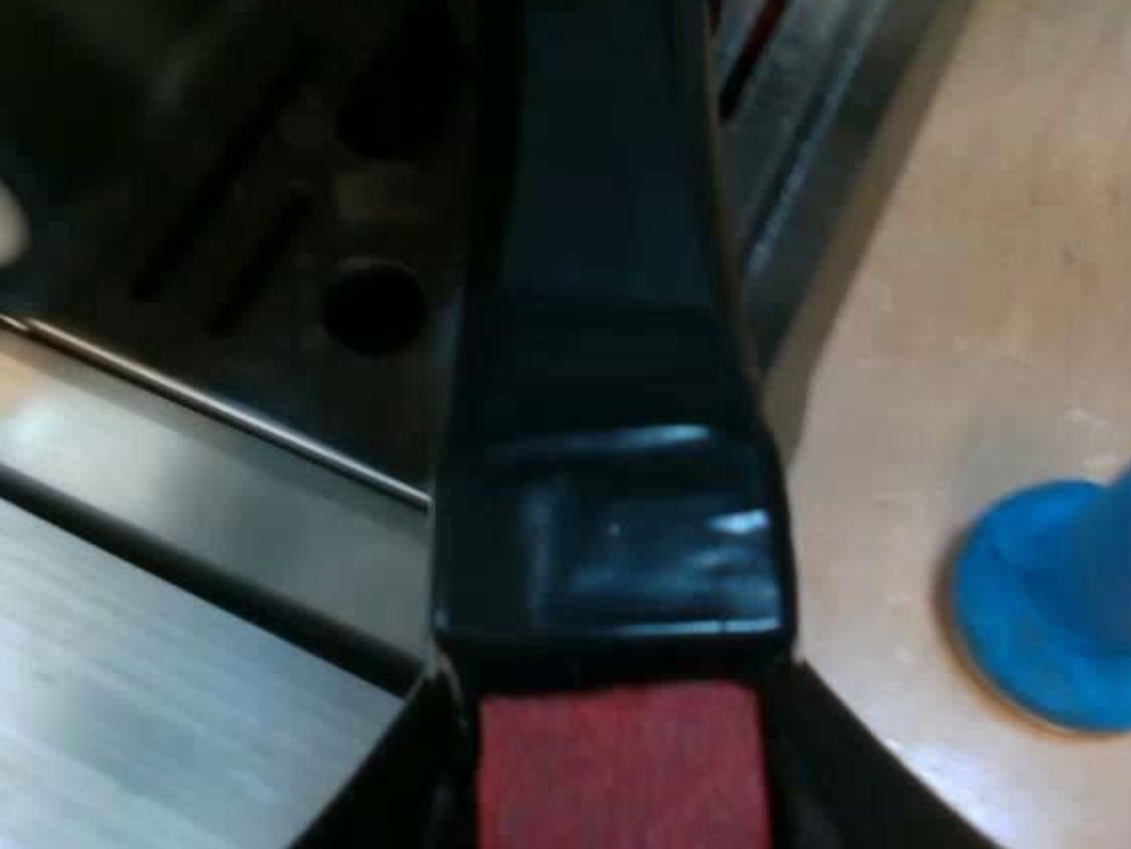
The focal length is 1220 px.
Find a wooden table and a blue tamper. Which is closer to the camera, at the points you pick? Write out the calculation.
Wooden table: at (992, 251), depth ~ 28.6 cm
Blue tamper: at (1083, 603), depth ~ 22.1 cm
Compare the depths: 22.1 < 28.6
Closer: blue tamper
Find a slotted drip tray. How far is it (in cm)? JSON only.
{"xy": [307, 251], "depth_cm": 22.1}
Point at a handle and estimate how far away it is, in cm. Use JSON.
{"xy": [599, 311], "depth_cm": 9.4}
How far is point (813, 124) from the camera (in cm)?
23.3
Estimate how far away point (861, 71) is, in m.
0.238
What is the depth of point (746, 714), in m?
0.084
